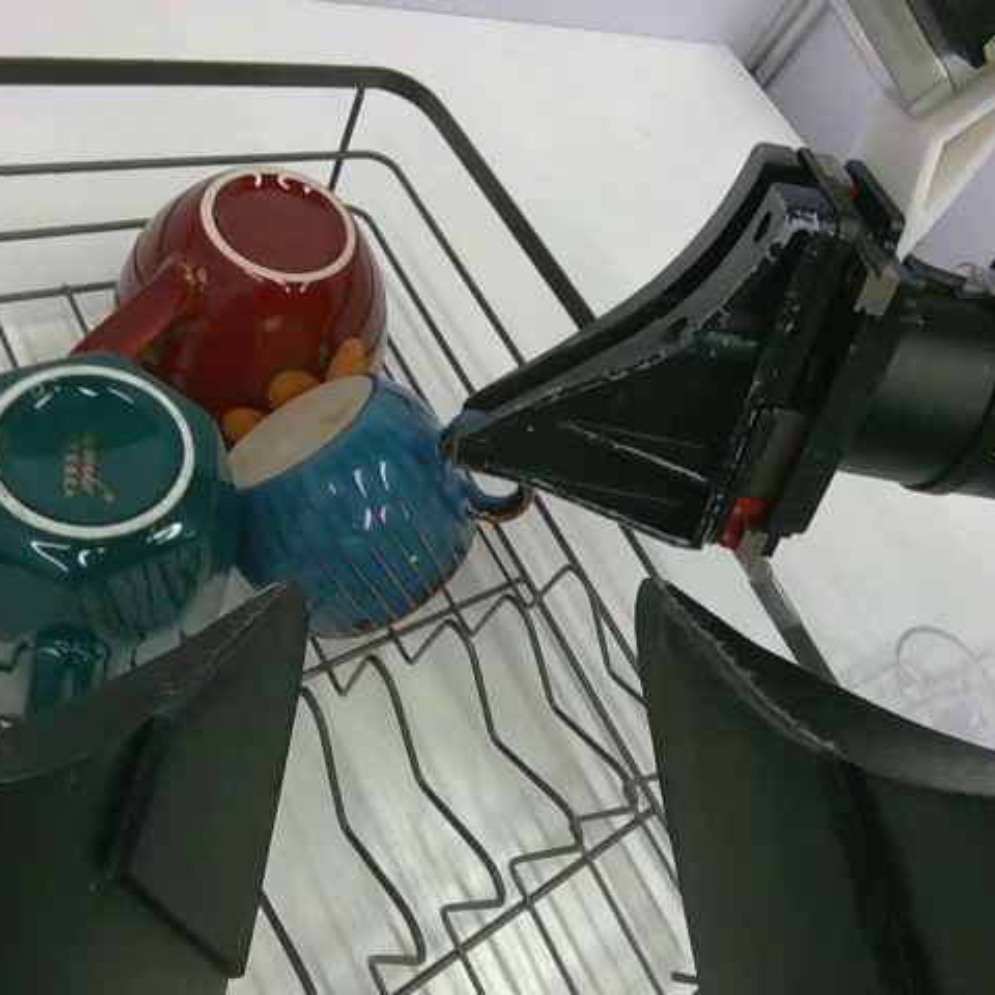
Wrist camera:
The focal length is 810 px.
Question: Assess: does a 6 cm forward motion of the gripper take the fingertips past the teal mug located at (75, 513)?
[A] No
[B] Yes
Answer: B

Question: quick depth q: does the teal mug need to go farther from the cam or closer to the cam to get to the rack located at (473, 840)?
[A] closer
[B] farther
Answer: B

Question: Relative to where the rack located at (473, 840) is in the frame, is the dark-blue striped cup up or down?
[A] up
[B] down
Answer: A

Question: For the dark-blue striped cup to end up at the teal mug, does it shift right or left?
[A] right
[B] left
Answer: B

Question: Compared to the rack located at (473, 840), which way vertically is the teal mug in the image, down or up?
[A] down
[B] up
Answer: B

